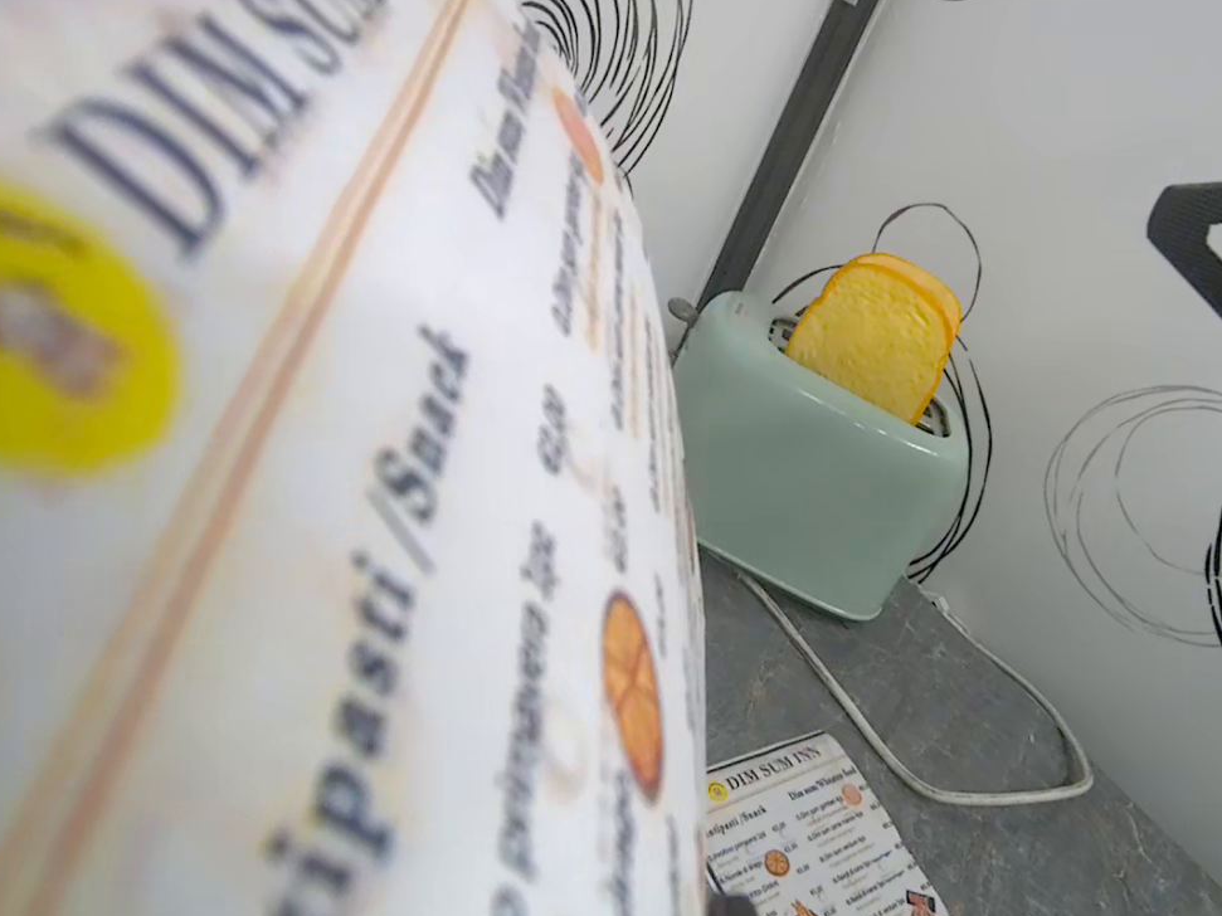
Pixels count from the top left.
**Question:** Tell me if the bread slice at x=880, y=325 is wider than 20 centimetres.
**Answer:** No

